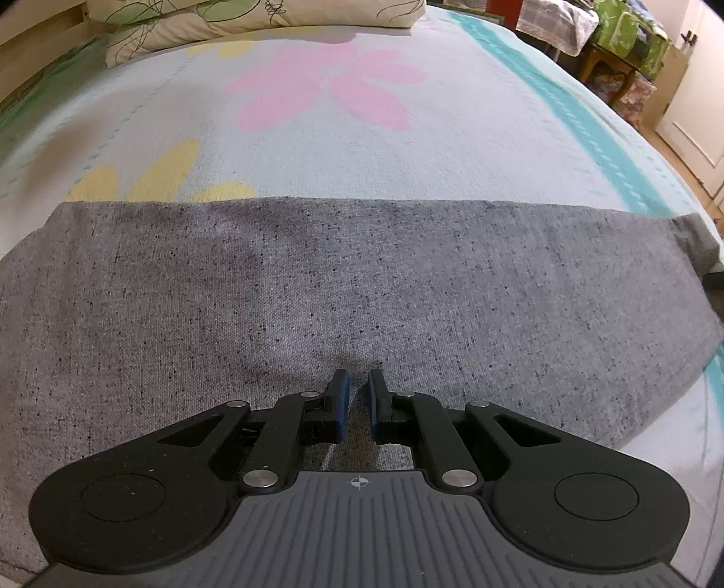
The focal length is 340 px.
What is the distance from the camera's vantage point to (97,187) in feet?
0.726

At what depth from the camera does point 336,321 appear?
158mm

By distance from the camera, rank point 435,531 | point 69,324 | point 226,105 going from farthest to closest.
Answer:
point 226,105 > point 69,324 > point 435,531

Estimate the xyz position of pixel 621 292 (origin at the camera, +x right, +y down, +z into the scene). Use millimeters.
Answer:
(191, -9, 186)

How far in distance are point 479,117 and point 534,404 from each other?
30.6cm

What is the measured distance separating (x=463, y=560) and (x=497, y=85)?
53.2 centimetres

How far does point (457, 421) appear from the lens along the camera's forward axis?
8.8 centimetres

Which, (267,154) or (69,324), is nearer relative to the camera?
(69,324)

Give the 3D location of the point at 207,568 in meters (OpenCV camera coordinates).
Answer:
(-0.023, 0.040, 0.036)

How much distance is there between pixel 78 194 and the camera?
0.217 meters

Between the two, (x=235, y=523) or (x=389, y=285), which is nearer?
(x=235, y=523)

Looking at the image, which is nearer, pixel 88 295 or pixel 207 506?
pixel 207 506

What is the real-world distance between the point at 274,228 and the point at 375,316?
7.5cm

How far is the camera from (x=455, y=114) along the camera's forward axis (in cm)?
30.7

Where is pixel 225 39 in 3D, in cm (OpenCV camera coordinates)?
(-24.4, -49.5, 44.5)

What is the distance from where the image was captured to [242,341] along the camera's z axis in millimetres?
147

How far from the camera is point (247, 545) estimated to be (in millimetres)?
42

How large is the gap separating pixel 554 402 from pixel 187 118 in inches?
15.45

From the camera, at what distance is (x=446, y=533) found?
0.045m

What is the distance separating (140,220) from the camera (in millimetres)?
173

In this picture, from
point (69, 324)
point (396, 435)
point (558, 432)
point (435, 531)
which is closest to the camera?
point (435, 531)

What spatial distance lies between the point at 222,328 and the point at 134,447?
0.298ft

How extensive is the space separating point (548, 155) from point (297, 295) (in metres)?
0.308
